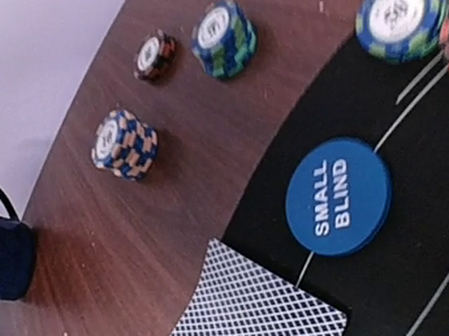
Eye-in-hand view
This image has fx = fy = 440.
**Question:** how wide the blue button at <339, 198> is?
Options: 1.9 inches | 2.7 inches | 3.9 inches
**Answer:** 1.9 inches

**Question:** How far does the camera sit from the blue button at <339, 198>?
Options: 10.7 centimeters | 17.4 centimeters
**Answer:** 17.4 centimeters

